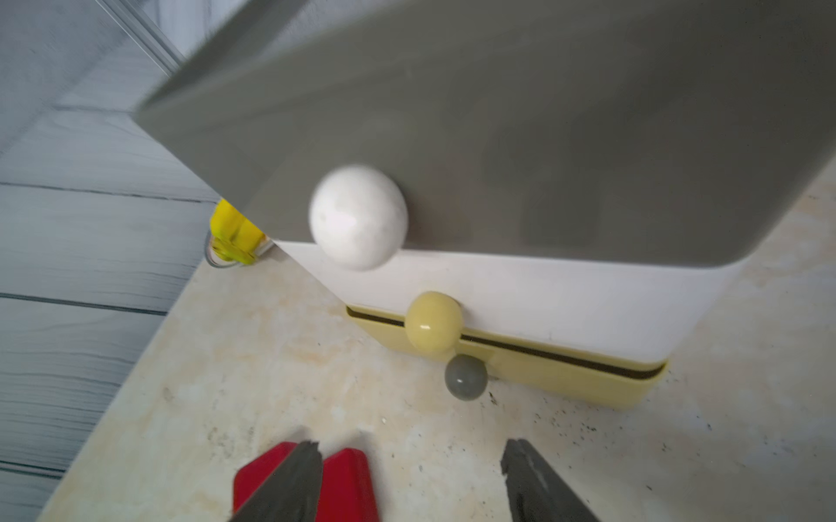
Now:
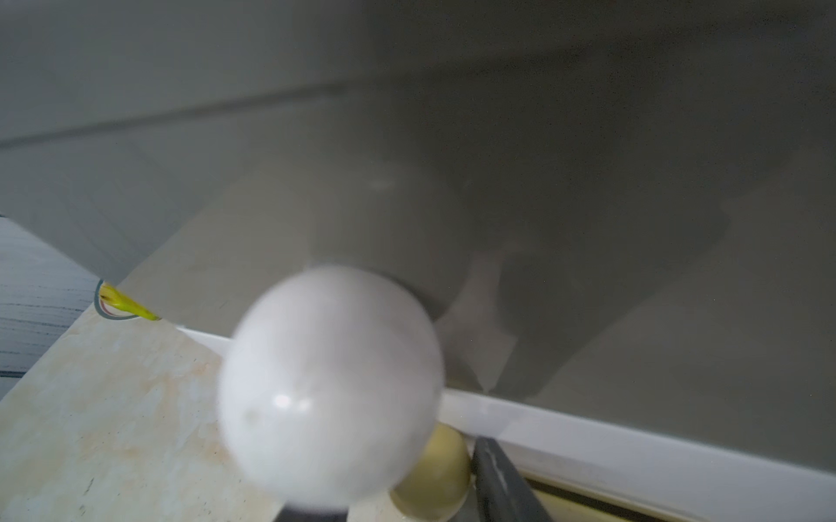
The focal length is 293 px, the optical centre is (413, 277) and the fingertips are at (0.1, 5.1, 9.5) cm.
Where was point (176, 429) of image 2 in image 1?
[273, 342]
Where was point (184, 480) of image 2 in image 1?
[283, 374]
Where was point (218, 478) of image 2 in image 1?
[304, 371]
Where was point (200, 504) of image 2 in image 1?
[295, 387]
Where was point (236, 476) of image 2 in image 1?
[316, 370]
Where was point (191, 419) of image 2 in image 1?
[282, 335]
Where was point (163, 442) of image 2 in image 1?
[265, 350]
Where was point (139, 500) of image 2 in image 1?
[256, 386]
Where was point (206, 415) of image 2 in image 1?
[291, 332]
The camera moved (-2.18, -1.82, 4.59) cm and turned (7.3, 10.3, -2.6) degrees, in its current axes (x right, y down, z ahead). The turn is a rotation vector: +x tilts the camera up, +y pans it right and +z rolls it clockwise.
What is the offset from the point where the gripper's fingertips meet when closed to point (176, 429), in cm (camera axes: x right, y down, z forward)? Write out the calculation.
In image 1: (273, 342)
Lens distortion: small, but non-square pixels can throw off triangulation
Depth by eye ~ 24.7 cm
Right of the camera ~ -20.0 cm
Down from the camera ~ 12.0 cm
From the fingertips = (right, down, depth) - fingertips = (-20.0, 12.0, 24.7) - (0.1, 5.1, 9.5) = (-20.1, 6.9, 15.2) cm
Would the fingertips close on that exact spot? no
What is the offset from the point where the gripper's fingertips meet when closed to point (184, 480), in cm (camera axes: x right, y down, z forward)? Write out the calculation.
In image 1: (283, 374)
Lens distortion: small
Without the rotation = (283, 374) rotated by (-7.3, -10.3, 2.6) degrees = (198, 423)
Shift in y = 423 - 480 = -57 px
Pixels from centre = 423 - 277 = 146 px
Depth = (focal length * move down - pixels from centre * move ahead) / shift = (293 * (-1.82) - 146 * 4.59) / (-57) = (-533.26 - 670.14) / (-57) = -1203.4 / (-57) = 21.1 cm
Right of the camera ~ -16.5 cm
Down from the camera ~ 13.7 cm
From the fingertips = (right, down, depth) - fingertips = (-16.5, 13.7, 21.1) - (0.1, 5.1, 9.5) = (-16.6, 8.6, 11.6) cm
Would the fingertips close on that exact spot? no
